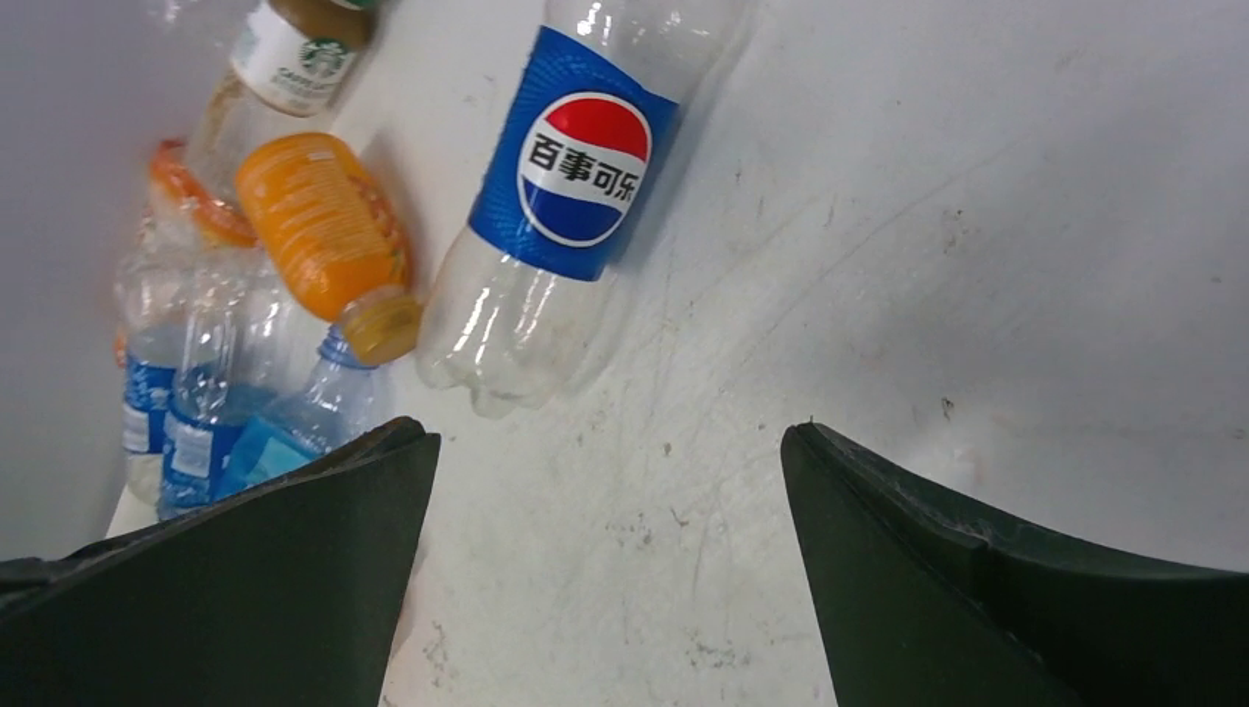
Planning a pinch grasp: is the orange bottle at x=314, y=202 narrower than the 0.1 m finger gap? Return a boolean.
True
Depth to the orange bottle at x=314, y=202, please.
31 cm.
